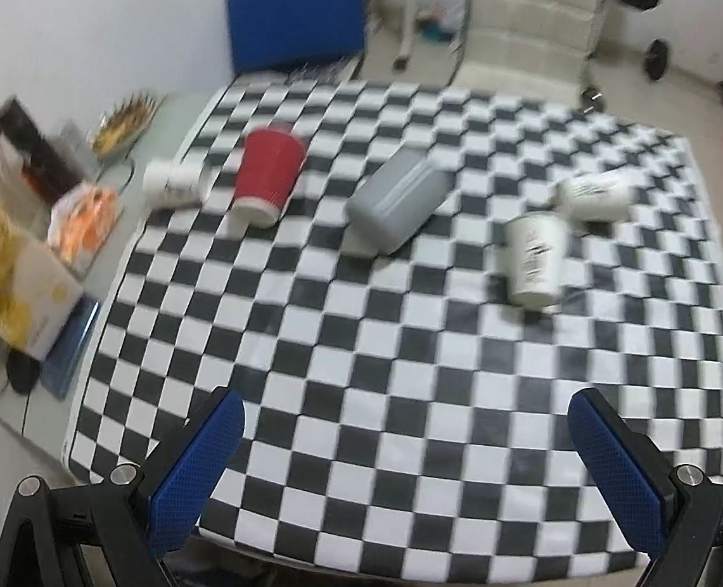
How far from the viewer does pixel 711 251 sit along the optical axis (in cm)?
41.6

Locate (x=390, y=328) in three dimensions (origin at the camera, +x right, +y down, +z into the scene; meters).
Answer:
(0.031, 0.038, 0.429)

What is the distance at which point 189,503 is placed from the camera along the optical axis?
0.266 ft

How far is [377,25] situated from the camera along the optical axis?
198.8cm

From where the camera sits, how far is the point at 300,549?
1.108ft

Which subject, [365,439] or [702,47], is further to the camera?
[702,47]

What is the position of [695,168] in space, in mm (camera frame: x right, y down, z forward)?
(591, -222, 483)

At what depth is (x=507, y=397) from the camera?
15.04 inches

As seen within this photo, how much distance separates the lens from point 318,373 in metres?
0.416

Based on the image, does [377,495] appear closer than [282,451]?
Yes

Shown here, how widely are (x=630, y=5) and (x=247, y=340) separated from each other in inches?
83.98

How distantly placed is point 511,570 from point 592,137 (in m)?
0.629

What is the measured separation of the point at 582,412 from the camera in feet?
0.325

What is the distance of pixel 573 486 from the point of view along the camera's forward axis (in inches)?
13.07

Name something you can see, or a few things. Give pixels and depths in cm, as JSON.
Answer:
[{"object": "checkered bench", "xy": [409, 388], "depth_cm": 39.9}, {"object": "white cups", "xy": [532, 255], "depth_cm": 38.2}]

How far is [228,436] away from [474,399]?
0.327 metres

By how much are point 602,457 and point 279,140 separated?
1.577 feet

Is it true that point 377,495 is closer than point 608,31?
Yes
